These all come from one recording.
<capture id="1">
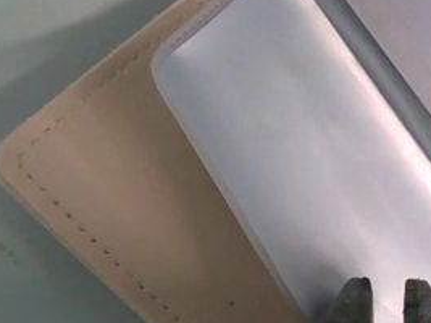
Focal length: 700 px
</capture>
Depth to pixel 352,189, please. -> Approx. 6.0 inches
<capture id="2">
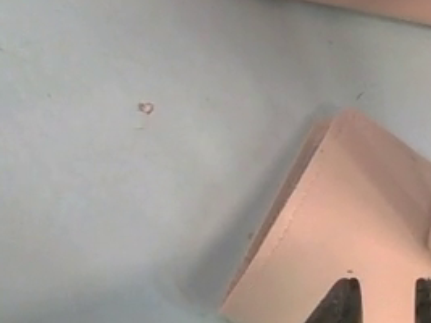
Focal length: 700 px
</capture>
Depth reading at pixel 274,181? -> Approx. 8.2 inches
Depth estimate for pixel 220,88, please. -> Approx. 8.7 inches
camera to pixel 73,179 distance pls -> Approx. 7.5 inches
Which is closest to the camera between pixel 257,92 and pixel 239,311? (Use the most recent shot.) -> Pixel 239,311
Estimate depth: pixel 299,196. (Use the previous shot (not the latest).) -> Approx. 5.7 inches
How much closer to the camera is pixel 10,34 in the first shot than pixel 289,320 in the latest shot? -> 1.6 inches
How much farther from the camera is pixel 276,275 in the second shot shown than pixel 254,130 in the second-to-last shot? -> 1.4 inches
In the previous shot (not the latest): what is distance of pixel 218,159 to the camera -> Approx. 5.5 inches
